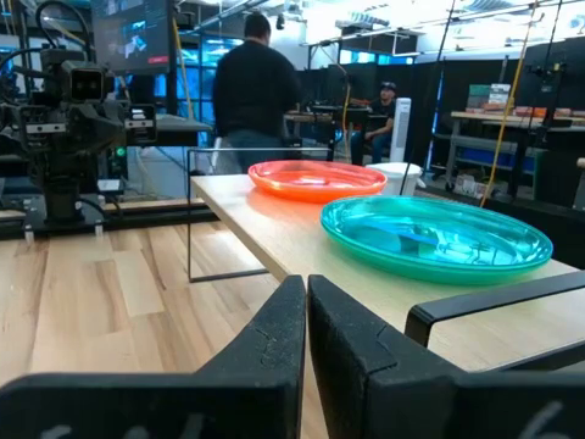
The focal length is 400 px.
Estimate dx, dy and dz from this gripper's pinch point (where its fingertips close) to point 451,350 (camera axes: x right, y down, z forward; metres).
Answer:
(0.072, 0.044, 0.083)

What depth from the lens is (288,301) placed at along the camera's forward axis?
85 mm

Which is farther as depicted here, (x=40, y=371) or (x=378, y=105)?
(x=378, y=105)

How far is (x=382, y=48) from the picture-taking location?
477.7 cm

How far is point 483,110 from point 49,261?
14.193 feet

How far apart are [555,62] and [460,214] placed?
253.9 cm

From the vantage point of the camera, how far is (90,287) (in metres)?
0.499

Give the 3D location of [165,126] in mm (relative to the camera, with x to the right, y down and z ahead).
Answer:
(-382, -279, 1159)

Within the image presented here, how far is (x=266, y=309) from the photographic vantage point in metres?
0.082

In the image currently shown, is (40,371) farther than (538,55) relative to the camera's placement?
No

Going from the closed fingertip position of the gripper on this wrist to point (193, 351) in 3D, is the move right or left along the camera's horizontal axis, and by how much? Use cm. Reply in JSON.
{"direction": "left", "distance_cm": 10.6}

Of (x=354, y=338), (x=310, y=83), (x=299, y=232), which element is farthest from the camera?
(x=310, y=83)

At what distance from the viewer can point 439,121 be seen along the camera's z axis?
4.484 metres

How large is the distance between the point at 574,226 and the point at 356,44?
3525 mm

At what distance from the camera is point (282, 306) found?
0.269 feet

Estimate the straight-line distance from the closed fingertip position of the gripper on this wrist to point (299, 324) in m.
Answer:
0.036

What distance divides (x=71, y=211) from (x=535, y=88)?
8.743 feet

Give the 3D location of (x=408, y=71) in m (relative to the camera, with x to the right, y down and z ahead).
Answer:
(1.275, -1.631, 4.405)

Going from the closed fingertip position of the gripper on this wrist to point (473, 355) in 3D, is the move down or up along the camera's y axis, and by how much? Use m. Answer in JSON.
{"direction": "down", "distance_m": 0.046}

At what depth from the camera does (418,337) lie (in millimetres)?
148

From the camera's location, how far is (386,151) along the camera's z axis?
4411 mm

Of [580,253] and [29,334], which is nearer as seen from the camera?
[29,334]

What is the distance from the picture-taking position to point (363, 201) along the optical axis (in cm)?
34.5

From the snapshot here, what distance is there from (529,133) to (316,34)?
118.58 inches

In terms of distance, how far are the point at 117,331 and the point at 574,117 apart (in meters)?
2.971

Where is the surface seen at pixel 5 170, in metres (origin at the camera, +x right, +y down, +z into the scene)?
(-0.751, -0.130, 0.984)

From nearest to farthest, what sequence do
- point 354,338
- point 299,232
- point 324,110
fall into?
point 354,338
point 299,232
point 324,110
